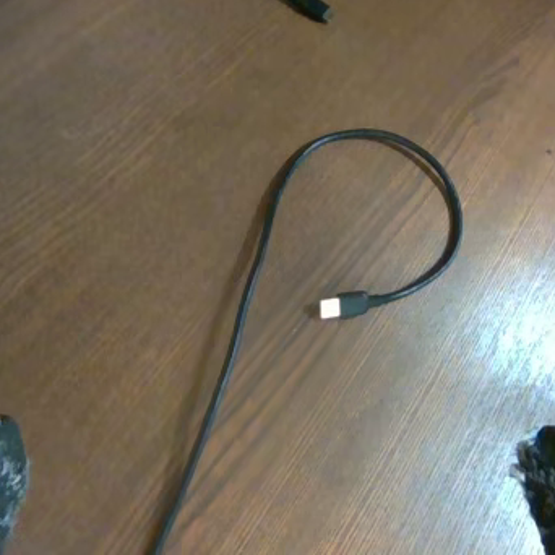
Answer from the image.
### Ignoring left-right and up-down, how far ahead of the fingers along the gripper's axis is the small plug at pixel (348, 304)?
225 millimeters

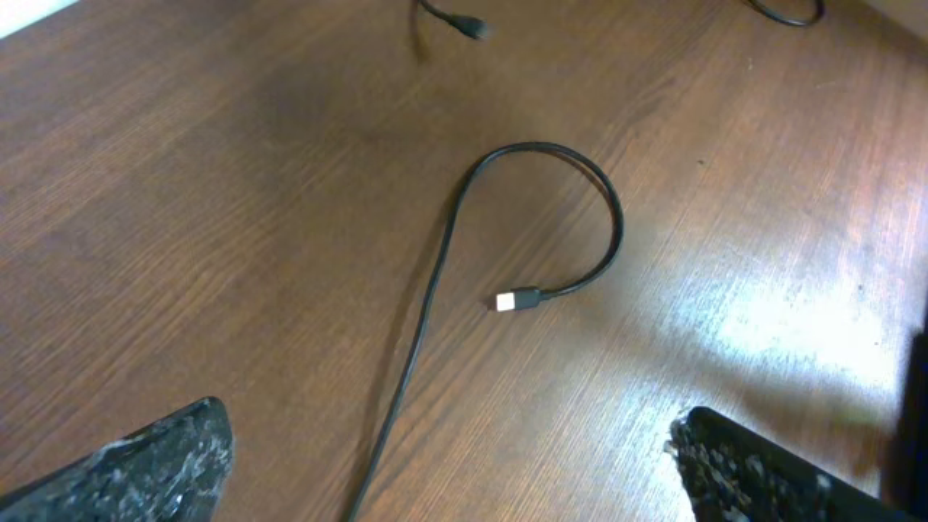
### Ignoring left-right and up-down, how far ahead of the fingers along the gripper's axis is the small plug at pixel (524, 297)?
226 millimeters

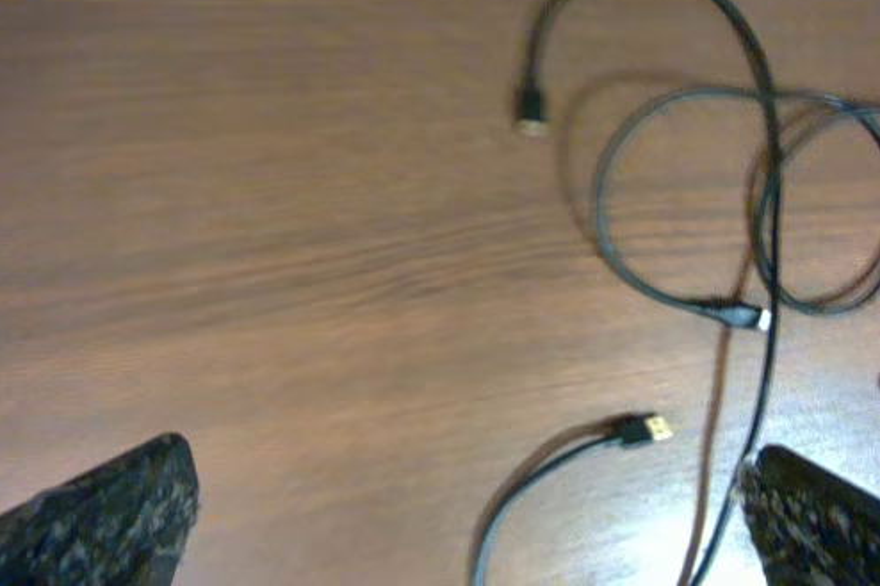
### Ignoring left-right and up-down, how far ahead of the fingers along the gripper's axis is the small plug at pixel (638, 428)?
192 millimeters

